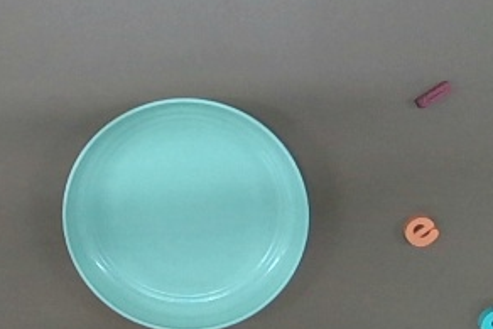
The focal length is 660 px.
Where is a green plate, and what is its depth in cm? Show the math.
Position in the image: (184, 199)
Edge pixels: (63, 215), (308, 215)
Apparent size = 308 - 63 = 245 px
Physical size ≈ 19.7 cm
Depth = focal length * physical size / apparent size = 660 * 19.7 / 245 = 53.1 cm
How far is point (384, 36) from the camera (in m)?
0.516
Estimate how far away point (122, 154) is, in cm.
53.9
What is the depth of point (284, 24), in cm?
51.9
